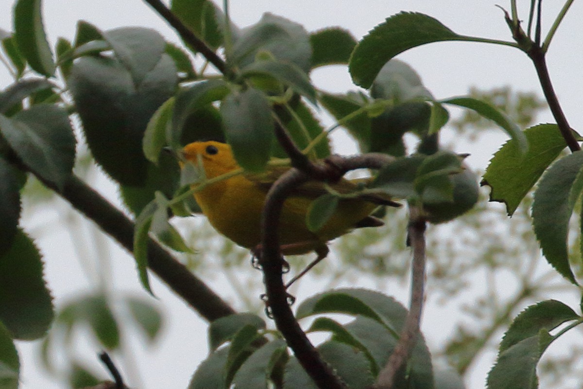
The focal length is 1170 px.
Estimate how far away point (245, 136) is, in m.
0.46
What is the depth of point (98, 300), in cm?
86.3
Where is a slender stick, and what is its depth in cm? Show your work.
Pixel: (552, 97)
Endpoints: (533, 47), (574, 151)
Size in pixels = √((574 - 533)² + (151 - 47)²) = 112 px
Physical size ≈ 5.0 cm
Depth = focal length · physical size / size in pixels = 1170 · 5.0 / 112 = 52.2 cm
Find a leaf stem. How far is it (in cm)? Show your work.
Pixel: (488, 41)
Endpoints: (455, 40), (519, 46)
Size in pixels = √((519 - 455)² + (46 - 40)²) = 64 px
Physical size ≈ 2.9 cm
Depth = focal length · physical size / size in pixels = 1170 · 2.9 / 64 = 53.0 cm
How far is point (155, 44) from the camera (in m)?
0.56
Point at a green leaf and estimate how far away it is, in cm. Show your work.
Pixel: (120, 104)
Endpoints: (113, 178), (130, 29)
Size in pixels = √((130 - 113)² + (178 - 29)²) = 150 px
Physical size ≈ 7.6 cm
Depth = focal length · physical size / size in pixels = 1170 · 7.6 / 150 = 59.3 cm
